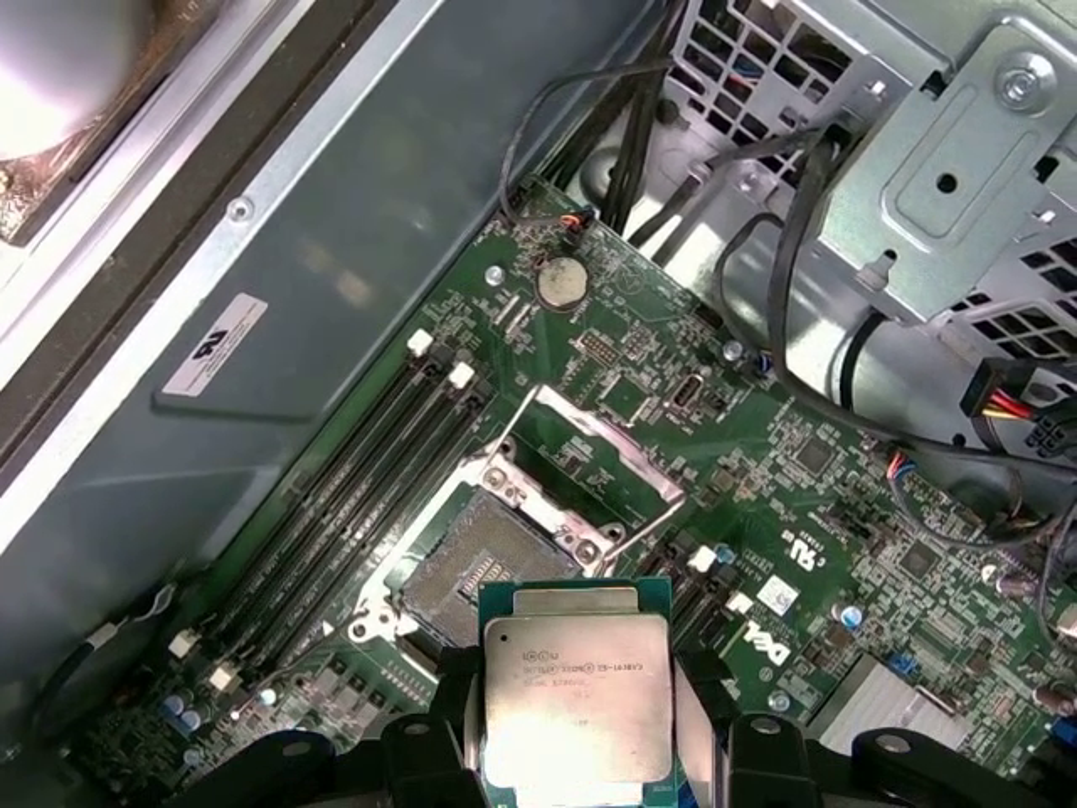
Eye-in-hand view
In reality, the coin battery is 0.019 m wide.
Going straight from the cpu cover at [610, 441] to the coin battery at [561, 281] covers 0.067 m.
